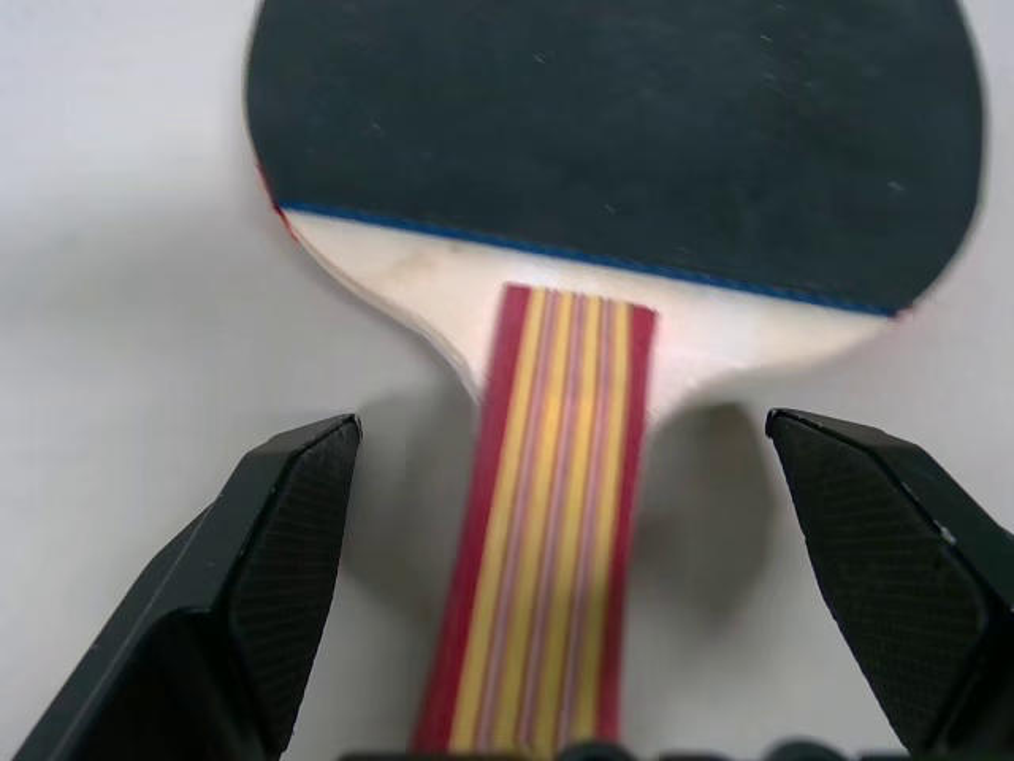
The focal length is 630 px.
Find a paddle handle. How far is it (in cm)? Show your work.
Position in the image: (545, 549)
Edges: (466, 516), (629, 544)
Size in pixels = sqrt((629 - 466)^2 + (544 - 516)^2) = 165 px
True size: about 2.4 cm
Distance from the camera = focal length * true size / size in pixels = 630 * 2.4 / 165 = 9.2 cm
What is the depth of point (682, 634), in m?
0.100
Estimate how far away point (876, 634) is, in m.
0.075
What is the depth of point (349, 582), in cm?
10.2
